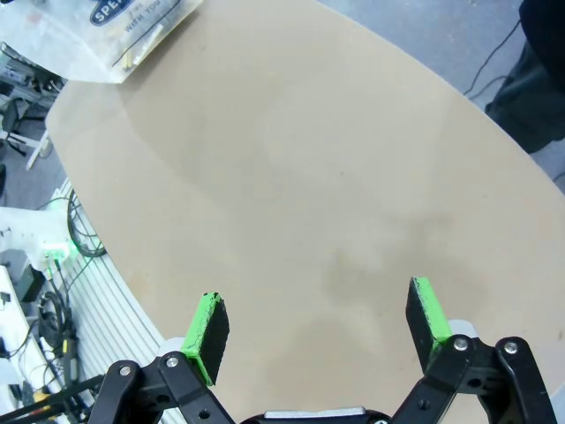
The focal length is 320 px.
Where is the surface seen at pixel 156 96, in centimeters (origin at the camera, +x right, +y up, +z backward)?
(-24.1, 23.2, -54.7)

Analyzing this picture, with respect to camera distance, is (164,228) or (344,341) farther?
(164,228)

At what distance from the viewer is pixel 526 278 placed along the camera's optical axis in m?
0.34

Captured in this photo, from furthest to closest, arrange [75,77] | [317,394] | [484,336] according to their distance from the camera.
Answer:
[75,77] → [317,394] → [484,336]

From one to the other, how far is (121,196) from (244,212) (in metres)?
0.26

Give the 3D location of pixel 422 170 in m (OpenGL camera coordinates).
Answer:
(0.189, 0.064, -0.402)

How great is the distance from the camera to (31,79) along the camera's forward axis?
1468 millimetres

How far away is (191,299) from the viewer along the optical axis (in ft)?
1.59

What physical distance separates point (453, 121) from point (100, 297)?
86.7 centimetres

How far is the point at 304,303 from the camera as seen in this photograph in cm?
43.3

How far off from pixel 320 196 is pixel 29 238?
2.427ft

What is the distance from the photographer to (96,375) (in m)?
0.71

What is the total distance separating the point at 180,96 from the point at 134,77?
0.15 meters

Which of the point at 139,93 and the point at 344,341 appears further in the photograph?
the point at 139,93

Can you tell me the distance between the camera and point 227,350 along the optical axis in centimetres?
46.0

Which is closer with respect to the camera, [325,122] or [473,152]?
[473,152]

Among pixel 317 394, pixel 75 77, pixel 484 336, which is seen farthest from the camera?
pixel 75 77

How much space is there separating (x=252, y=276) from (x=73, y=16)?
21.74 inches

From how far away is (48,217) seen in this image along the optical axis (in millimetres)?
714

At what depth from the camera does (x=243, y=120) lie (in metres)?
0.49

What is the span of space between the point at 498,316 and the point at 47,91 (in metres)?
2.36

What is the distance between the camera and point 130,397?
75mm

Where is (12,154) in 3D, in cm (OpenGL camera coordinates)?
(-213.9, 50.9, -183.9)
